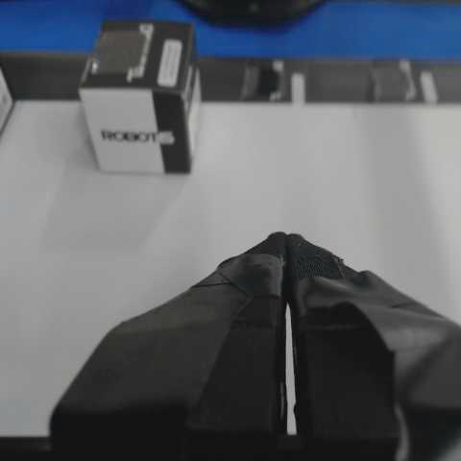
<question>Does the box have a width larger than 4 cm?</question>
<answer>Yes</answer>
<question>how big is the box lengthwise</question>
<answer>~7.7 cm</answer>
